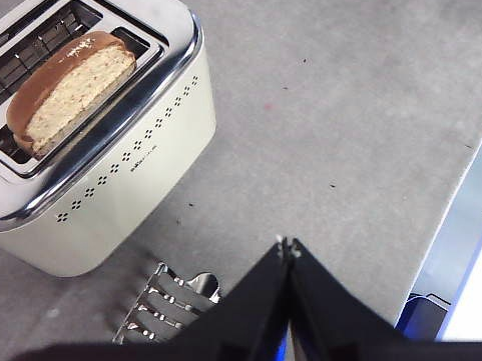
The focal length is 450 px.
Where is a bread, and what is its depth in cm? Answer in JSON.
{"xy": [83, 72], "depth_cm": 31.4}
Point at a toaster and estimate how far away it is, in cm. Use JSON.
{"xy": [58, 211], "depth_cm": 34.7}
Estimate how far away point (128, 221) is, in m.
0.455
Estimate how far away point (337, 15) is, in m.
0.659
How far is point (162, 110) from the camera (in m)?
0.390
